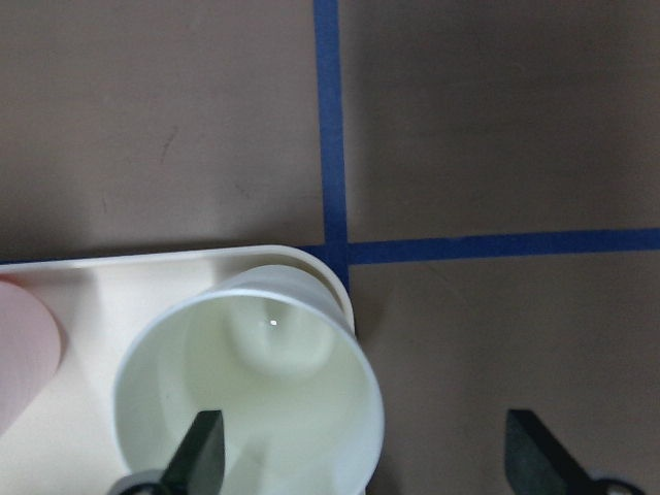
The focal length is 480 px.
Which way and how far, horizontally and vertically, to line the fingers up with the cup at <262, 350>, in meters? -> 0.045 m to the left, 0.005 m up
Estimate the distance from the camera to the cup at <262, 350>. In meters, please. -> 0.218 m
